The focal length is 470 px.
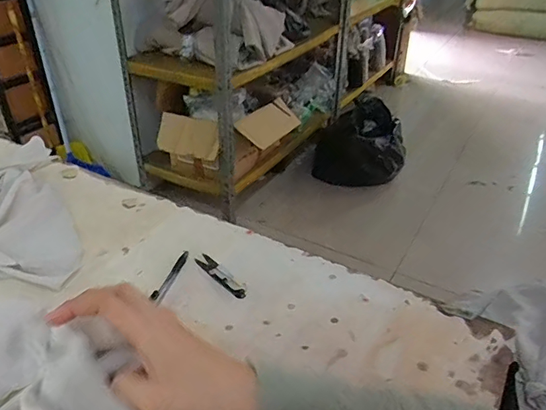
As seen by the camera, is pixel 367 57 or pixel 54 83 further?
pixel 367 57

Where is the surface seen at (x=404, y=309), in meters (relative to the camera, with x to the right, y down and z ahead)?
(0.163, 0.129, 0.581)

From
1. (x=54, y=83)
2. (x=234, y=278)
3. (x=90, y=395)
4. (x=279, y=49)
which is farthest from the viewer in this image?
(x=54, y=83)

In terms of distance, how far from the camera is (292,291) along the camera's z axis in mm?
601

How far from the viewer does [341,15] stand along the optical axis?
2186mm

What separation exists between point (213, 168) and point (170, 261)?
1.192 meters

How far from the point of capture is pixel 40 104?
2065mm

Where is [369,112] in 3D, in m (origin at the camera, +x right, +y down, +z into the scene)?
(0.456, -0.434, 2.212)

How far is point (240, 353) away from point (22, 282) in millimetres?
303

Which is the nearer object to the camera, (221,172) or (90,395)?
(90,395)

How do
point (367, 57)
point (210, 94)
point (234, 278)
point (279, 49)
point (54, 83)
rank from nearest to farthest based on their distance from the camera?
point (234, 278), point (210, 94), point (279, 49), point (54, 83), point (367, 57)

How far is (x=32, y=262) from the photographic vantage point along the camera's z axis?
63.8cm

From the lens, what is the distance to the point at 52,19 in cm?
187.7

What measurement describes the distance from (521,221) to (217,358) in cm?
223.7

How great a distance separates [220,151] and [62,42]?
2.696ft

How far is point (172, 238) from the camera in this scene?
69.1cm

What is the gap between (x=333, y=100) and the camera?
237.7 cm

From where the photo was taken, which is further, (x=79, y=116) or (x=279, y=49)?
(x=79, y=116)

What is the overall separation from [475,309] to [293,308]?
392mm

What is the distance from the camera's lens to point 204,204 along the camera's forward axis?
1.966 metres

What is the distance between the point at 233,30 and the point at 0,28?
999 millimetres

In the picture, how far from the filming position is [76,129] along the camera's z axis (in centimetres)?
213.0

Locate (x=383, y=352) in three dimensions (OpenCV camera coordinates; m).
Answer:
(0.124, 0.166, 0.528)
